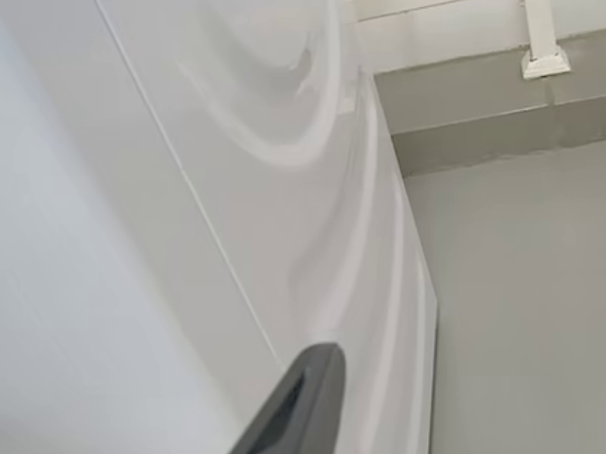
Which is at less depth: the surface at x=35, y=156 or the surface at x=500, y=182? -> the surface at x=35, y=156
Find the distance between the surface at x=473, y=166 and the camera. I need it in mm. -> around 983 mm
Distance to the surface at x=479, y=98 exceeds distance to the surface at x=285, y=417 by how much? I need it in mm. -> around 872 mm
Tell which is farther away: the surface at x=573, y=199 or the surface at x=5, y=110. -> the surface at x=573, y=199
